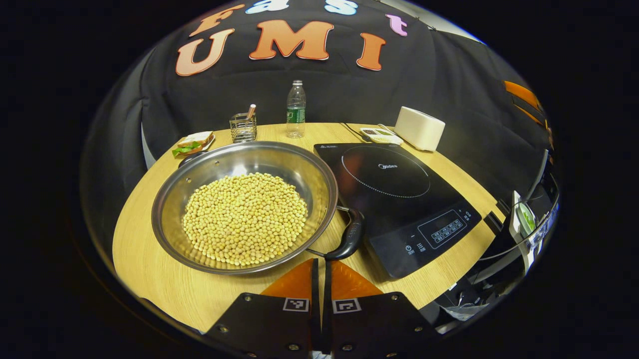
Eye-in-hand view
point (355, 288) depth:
0.08 metres
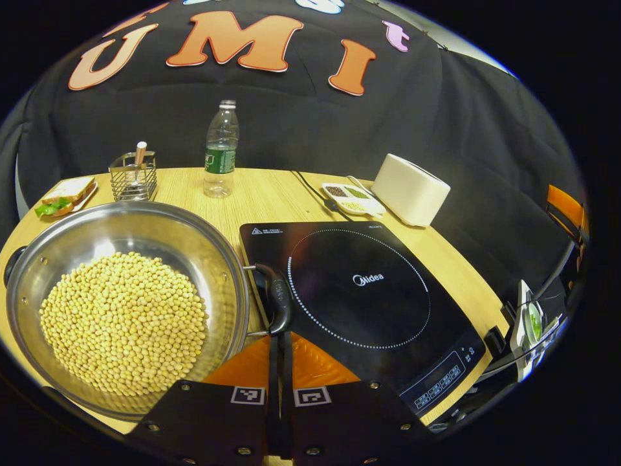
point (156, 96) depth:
0.34 metres
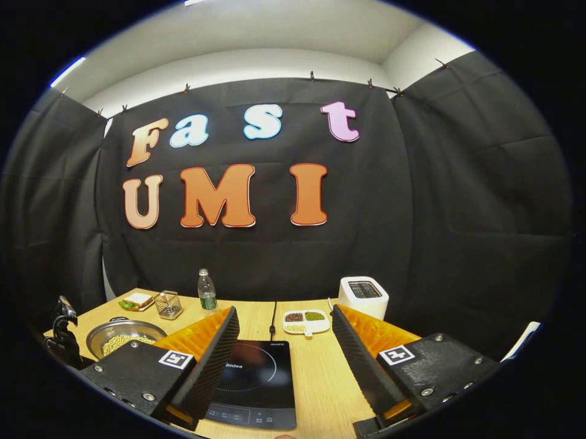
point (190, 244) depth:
0.85 metres
